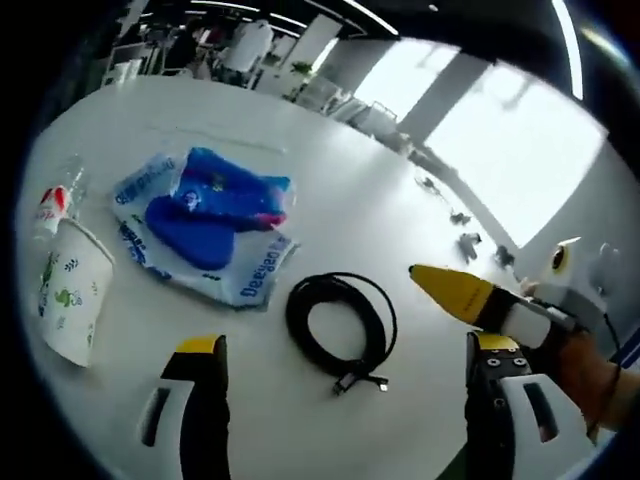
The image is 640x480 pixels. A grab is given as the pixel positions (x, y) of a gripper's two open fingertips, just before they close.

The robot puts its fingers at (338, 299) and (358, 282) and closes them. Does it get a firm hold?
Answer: Yes

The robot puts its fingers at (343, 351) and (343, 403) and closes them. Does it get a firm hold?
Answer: Yes

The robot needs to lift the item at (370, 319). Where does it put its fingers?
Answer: [[309, 381], [346, 343]]

